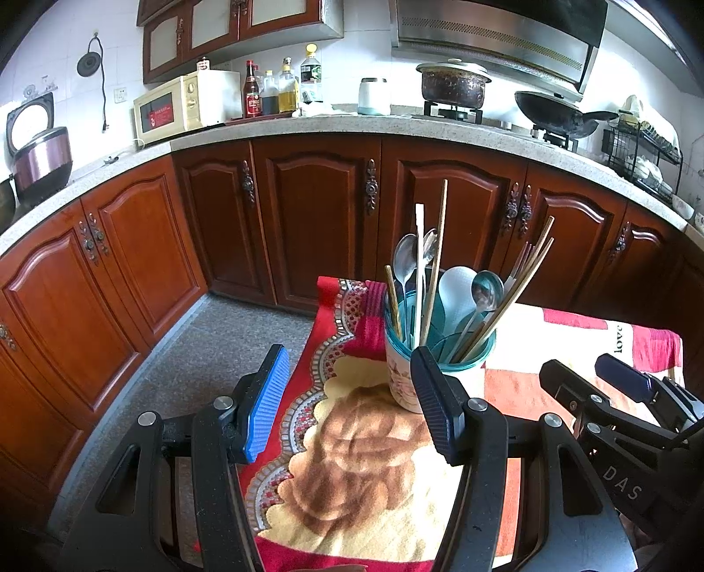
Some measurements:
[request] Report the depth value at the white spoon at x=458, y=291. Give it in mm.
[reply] 281 mm
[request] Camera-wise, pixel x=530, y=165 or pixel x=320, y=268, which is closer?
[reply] pixel x=530, y=165
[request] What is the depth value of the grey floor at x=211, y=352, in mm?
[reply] 993 mm
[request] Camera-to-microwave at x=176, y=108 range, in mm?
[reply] 816 mm
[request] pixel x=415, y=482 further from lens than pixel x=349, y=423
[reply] no
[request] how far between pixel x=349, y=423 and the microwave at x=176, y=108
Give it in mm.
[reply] 1319 mm
